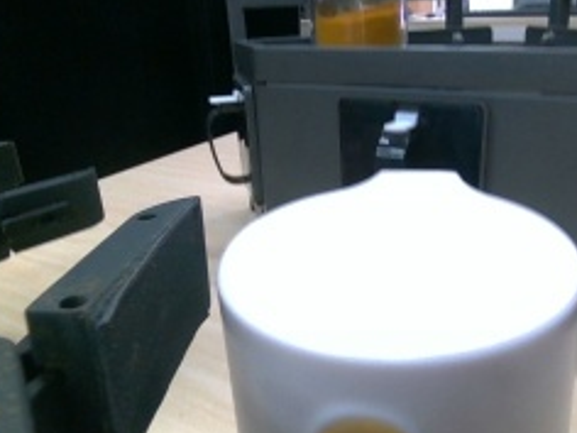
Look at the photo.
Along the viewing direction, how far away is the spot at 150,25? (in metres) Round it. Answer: 1.63 metres or so.
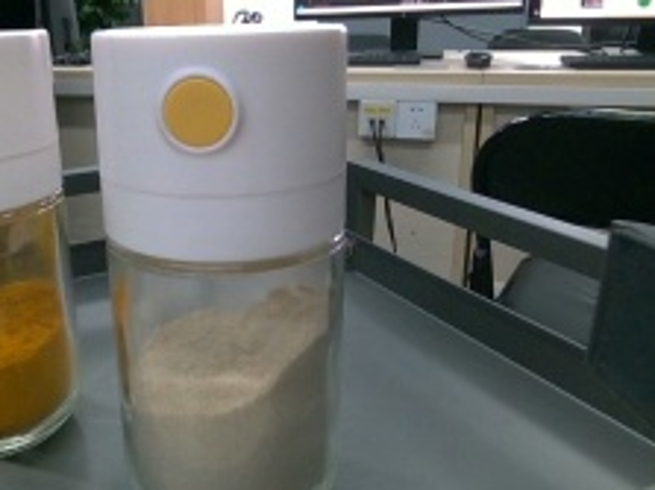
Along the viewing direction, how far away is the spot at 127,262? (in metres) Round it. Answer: 0.17 metres or so.
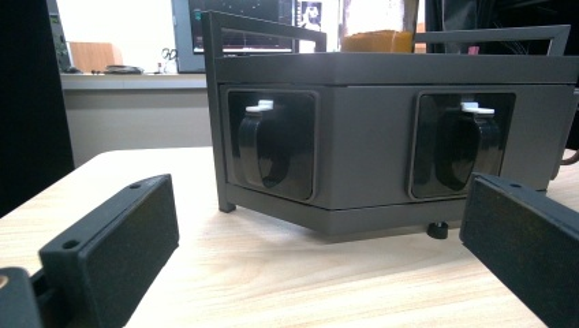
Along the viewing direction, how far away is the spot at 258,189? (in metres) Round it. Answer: 0.25 metres or so.
